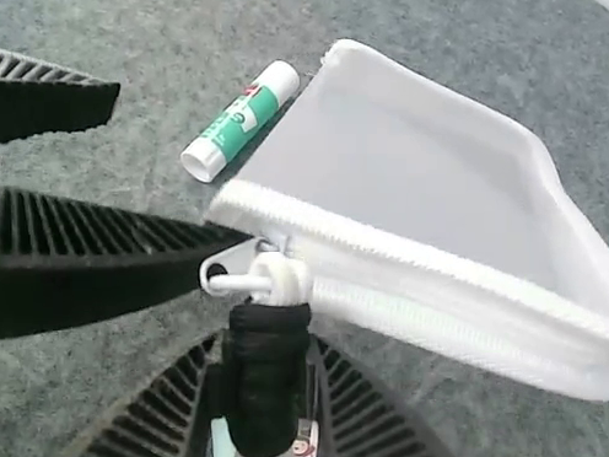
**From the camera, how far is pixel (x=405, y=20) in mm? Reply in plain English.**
It's 454 mm away.

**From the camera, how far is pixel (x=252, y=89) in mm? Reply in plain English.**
It's 341 mm away.

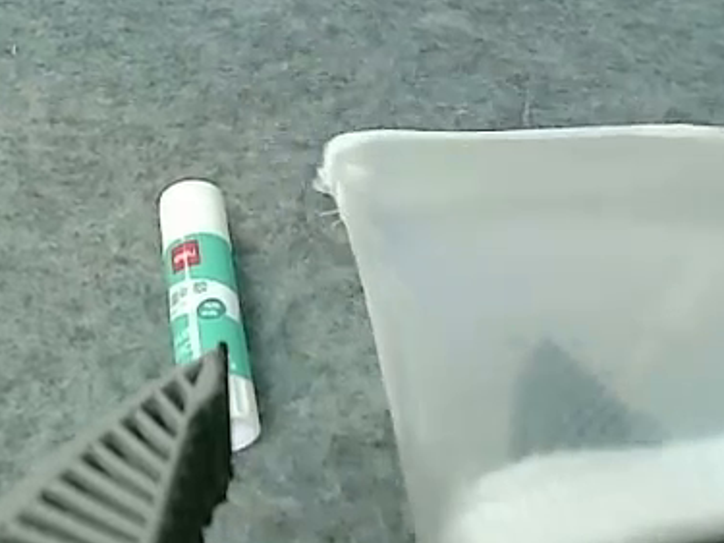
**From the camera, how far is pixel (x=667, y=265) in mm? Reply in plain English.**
It's 222 mm away.

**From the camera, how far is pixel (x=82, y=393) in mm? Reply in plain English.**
It's 246 mm away.

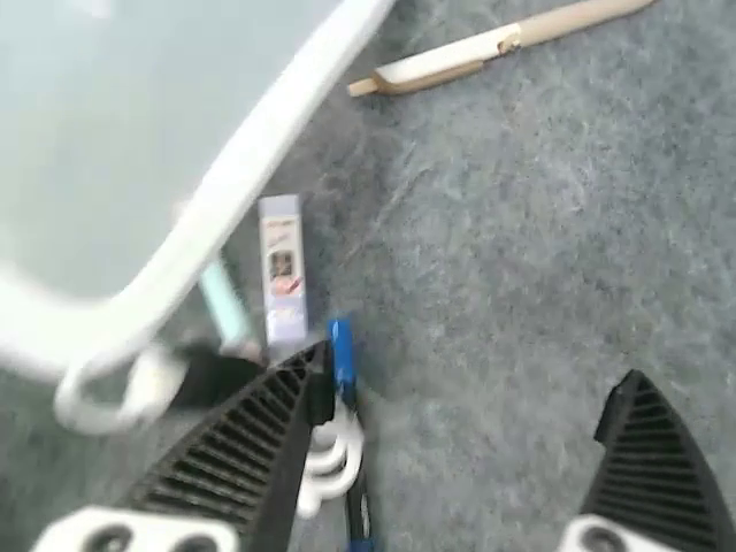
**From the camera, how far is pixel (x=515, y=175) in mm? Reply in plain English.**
It's 229 mm away.

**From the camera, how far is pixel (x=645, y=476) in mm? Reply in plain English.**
It's 85 mm away.

